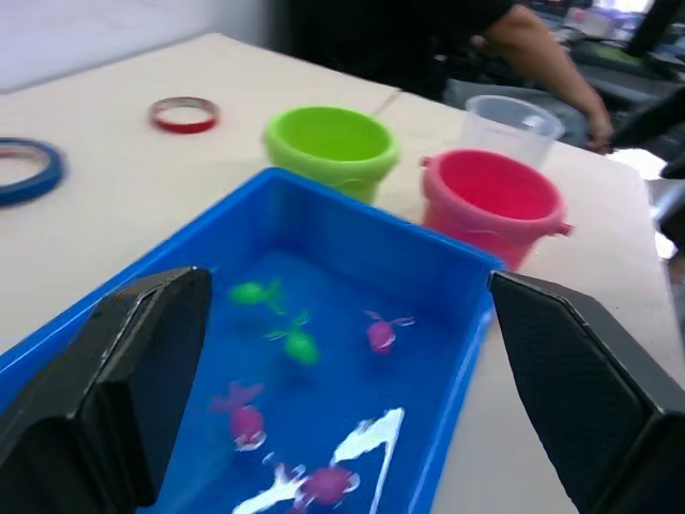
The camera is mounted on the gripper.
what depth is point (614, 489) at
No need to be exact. approx. 62 mm
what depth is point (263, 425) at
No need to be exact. approx. 241 mm
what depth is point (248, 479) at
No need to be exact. approx. 219 mm
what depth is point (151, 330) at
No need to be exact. approx. 67 mm
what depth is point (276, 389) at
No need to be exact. approx. 259 mm
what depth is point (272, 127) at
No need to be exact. approx. 352 mm
